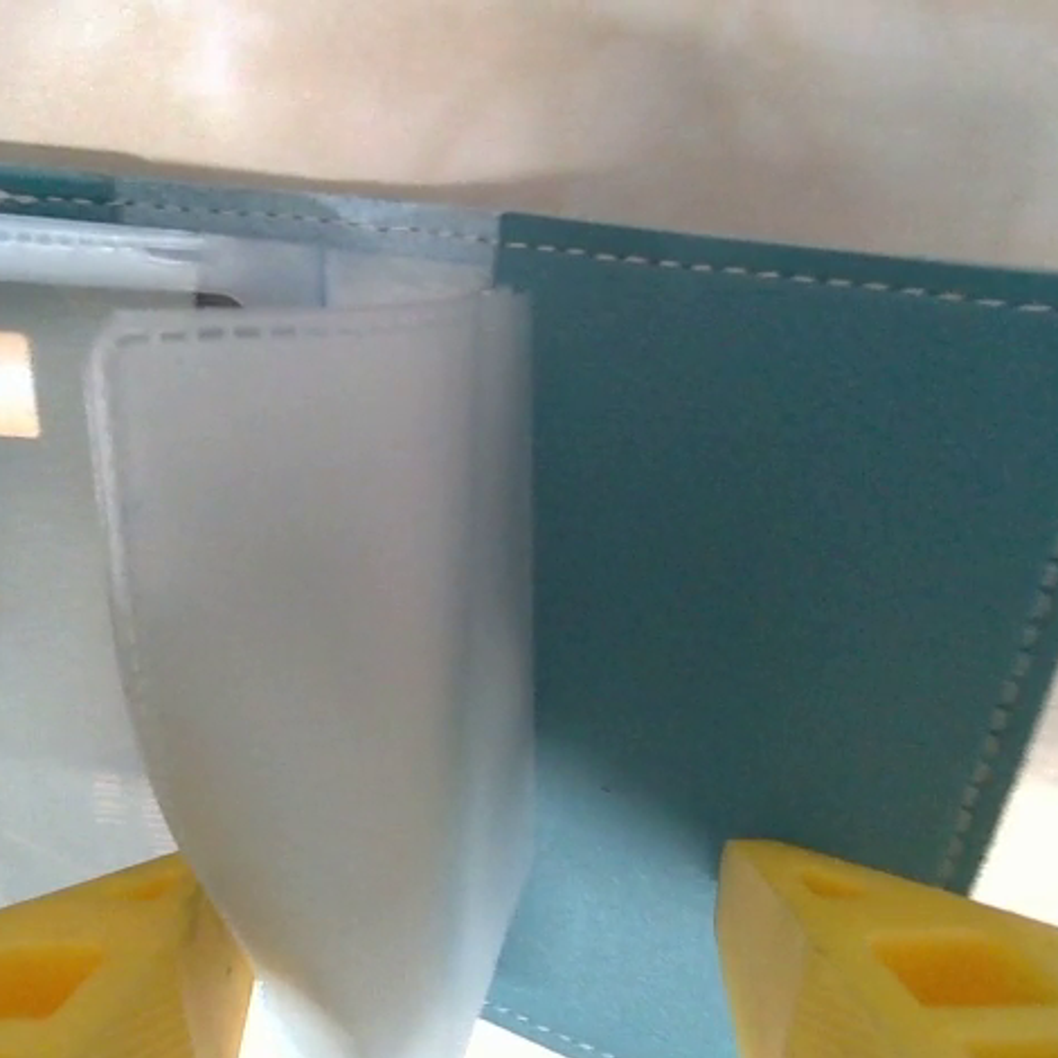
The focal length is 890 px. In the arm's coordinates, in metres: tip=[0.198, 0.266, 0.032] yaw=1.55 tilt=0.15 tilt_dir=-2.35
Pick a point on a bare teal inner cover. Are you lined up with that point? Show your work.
Bare teal inner cover: pixel (800, 563)
Where the gripper would land: (490, 884)
Error right in the picture ≈ 0.029 m
Error up in the picture ≈ 0.036 m
Picture right, in the arm's axes = (cos(yaw), sin(yaw)) = (cos(1.55), sin(1.55)) = (0.021, 1.000)
Picture up, in the arm's axes = (-sin(yaw), cos(yaw)) = (-1.000, 0.021)
Move = error right * picture right + error up * picture up = 0.029 * (0.021, 1.000) + 0.036 * (-1.000, 0.021) = (-0.035, 0.030) m
Target = tip + move = (0.198, 0.266) + (-0.035, 0.030) = (0.163, 0.296) m
Length of the move = sqrt((-0.035)^2 + 0.030^2) = 0.046 m
Lined up (within 0.02 m)? 0.046 >= 0.02, so no
